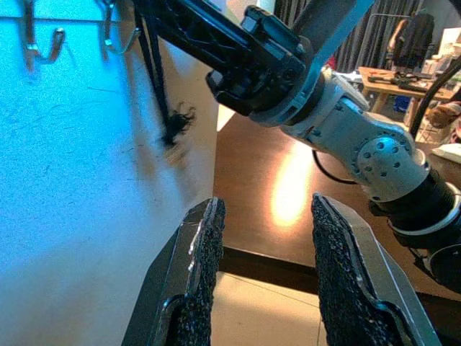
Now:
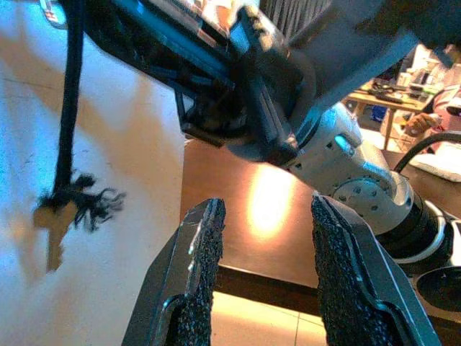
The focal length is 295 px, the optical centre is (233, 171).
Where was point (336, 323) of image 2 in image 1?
on the gripper
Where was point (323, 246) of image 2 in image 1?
on the gripper
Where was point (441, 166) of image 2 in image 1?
out of view
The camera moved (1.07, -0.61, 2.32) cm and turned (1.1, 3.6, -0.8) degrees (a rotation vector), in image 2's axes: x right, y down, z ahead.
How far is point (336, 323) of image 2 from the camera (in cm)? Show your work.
Match in image 1: it moves with the camera, so can't triangulate
Depth ≈ 7.8 cm
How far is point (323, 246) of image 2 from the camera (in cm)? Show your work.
Match in image 1: it moves with the camera, so can't triangulate
Depth ≈ 9.4 cm
